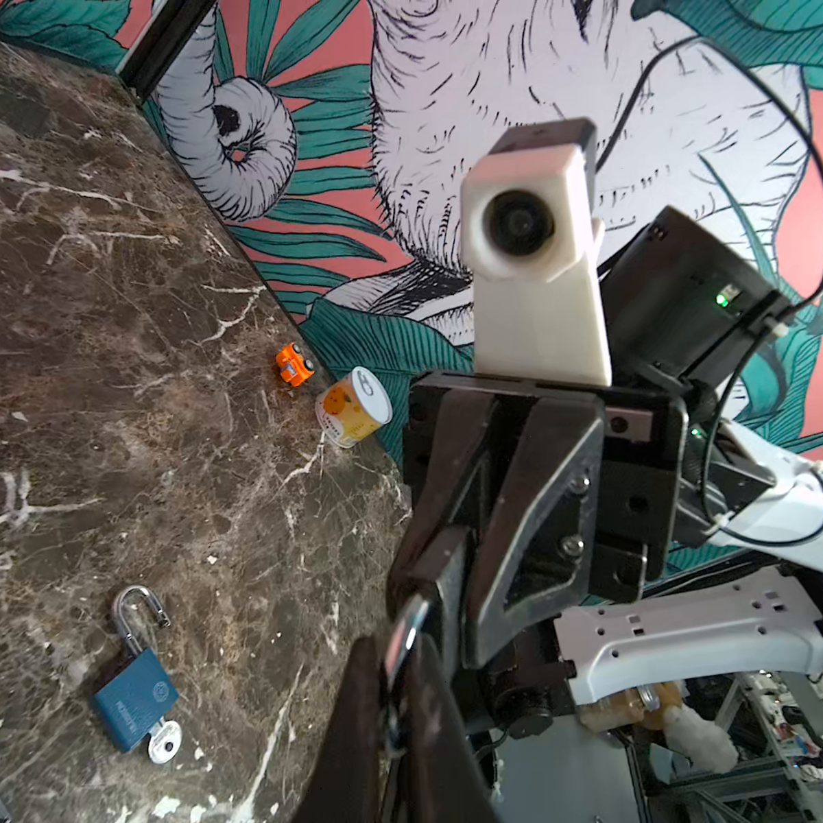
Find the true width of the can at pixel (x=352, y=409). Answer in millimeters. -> 91mm.
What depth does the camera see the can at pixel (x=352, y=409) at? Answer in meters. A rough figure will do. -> 0.54m.
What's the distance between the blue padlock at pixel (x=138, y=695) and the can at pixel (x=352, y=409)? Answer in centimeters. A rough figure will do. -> 33cm.
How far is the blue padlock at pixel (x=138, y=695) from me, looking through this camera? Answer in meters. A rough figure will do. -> 0.26m.
